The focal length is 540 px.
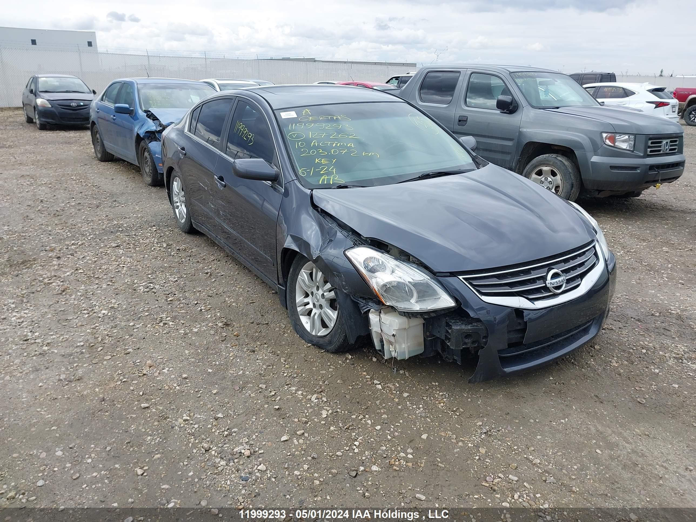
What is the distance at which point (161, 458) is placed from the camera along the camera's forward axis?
2.66 meters

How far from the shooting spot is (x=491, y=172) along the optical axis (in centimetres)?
410

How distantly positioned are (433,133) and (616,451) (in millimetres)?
2762

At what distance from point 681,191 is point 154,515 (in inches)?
360

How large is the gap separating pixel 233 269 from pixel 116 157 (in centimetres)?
720

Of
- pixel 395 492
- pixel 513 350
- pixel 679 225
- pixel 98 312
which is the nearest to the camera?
pixel 395 492

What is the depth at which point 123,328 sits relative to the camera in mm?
3977

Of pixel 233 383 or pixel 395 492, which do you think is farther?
pixel 233 383

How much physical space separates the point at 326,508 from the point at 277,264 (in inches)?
72.9

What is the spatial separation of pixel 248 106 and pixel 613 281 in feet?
9.98

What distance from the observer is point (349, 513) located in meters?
2.35

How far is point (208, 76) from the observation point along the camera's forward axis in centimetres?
3125

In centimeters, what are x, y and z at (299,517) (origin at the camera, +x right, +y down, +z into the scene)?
(-21, 112, 233)

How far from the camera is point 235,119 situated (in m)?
4.55

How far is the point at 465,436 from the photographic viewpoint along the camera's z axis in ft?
9.22

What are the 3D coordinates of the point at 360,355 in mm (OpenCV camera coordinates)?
(85, 624, 3547)

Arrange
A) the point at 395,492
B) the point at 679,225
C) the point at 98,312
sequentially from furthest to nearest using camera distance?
the point at 679,225 → the point at 98,312 → the point at 395,492

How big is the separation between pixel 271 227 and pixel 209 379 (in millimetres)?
1139

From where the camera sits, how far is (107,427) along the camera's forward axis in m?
2.89

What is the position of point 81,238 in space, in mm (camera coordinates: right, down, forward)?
(-3011, -258, 6047)

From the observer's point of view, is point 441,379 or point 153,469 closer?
point 153,469

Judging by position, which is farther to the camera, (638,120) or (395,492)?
(638,120)

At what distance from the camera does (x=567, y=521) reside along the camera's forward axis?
90.4 inches
